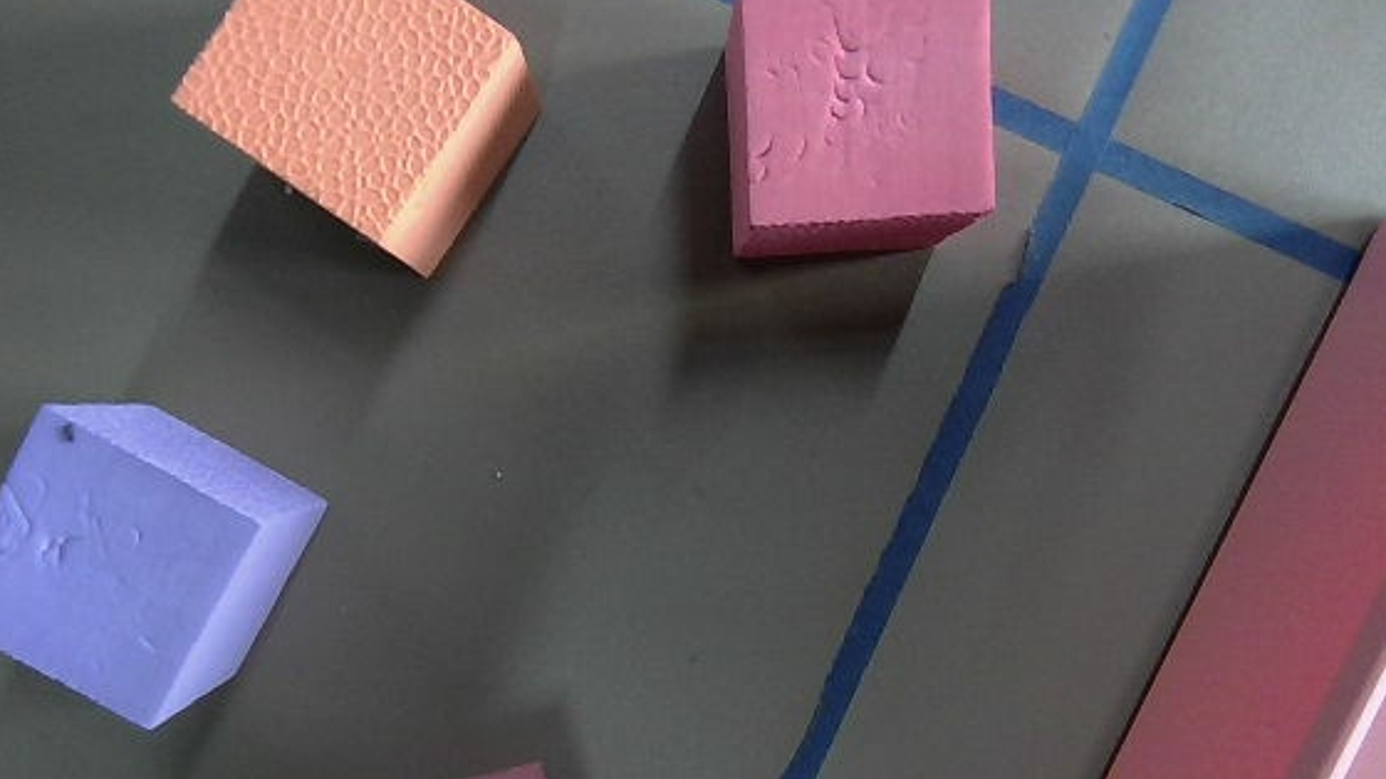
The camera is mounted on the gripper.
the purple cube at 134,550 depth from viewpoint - 28.1 centimetres.
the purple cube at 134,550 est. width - 7.7 centimetres.
